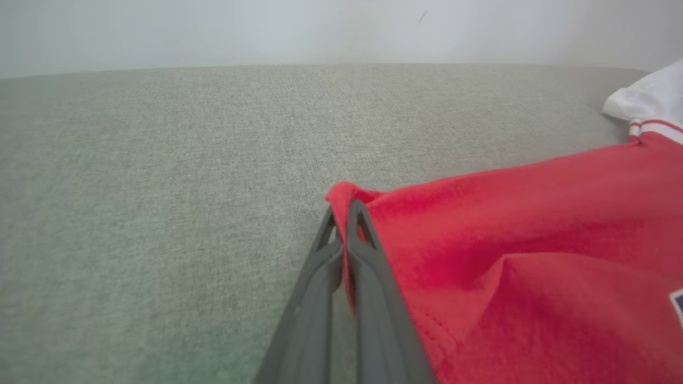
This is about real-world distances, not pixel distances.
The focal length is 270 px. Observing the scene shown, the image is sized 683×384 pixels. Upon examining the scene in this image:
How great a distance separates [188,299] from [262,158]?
0.273ft

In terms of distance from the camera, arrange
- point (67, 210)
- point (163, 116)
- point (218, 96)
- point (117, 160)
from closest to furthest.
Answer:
point (67, 210) → point (117, 160) → point (163, 116) → point (218, 96)

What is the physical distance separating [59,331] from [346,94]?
0.703 ft

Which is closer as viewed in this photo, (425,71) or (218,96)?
(218,96)

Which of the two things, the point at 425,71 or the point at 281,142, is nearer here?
the point at 281,142

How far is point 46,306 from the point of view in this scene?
93 mm

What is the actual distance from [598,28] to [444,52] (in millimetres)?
336

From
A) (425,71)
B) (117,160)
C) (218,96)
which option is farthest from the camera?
(425,71)

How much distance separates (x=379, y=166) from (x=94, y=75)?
0.23 m

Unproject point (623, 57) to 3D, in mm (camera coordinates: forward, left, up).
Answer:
(568, -619, 298)

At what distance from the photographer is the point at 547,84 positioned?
12.60 inches

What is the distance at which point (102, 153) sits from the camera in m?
0.14

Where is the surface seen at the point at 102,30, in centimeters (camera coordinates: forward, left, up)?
(30.0, 27.7, 18.7)

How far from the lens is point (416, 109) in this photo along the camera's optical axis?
0.723ft

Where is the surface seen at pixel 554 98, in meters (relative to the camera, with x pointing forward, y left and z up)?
(0.285, -0.226, 0.100)

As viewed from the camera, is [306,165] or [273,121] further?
[273,121]

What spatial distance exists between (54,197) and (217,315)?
104 mm

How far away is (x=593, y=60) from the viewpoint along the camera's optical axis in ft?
1.82

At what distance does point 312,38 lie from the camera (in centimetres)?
37.7

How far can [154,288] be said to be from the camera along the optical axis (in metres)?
0.10

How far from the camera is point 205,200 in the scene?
133 mm

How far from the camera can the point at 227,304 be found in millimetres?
103

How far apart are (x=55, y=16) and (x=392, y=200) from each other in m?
0.42
